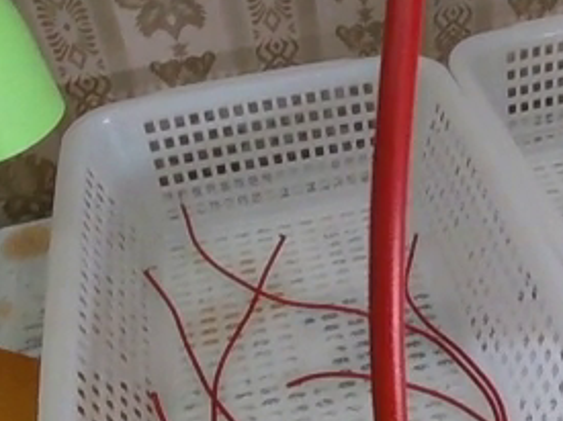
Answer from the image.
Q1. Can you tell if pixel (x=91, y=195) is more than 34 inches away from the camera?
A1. No

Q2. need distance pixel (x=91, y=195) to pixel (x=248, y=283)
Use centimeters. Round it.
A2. 12 centimeters

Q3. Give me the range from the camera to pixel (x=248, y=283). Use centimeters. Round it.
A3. 56 centimeters

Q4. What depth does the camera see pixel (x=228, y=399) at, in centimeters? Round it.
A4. 49 centimeters

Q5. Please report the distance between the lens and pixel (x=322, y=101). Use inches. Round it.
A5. 23 inches

